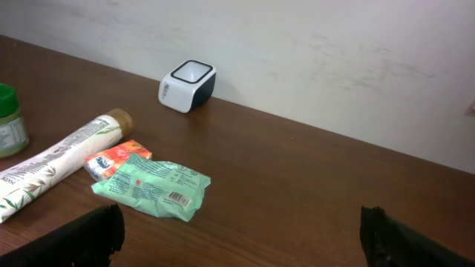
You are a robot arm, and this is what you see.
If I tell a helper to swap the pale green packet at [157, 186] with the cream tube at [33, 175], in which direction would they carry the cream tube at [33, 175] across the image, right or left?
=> right
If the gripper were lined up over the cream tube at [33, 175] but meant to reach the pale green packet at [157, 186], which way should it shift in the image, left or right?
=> right
